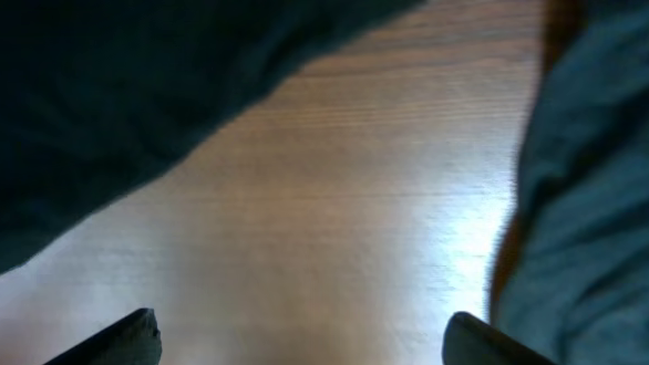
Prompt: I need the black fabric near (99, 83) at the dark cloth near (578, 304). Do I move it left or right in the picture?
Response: Right.

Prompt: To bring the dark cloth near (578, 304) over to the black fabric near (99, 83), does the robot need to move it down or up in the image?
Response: Up.

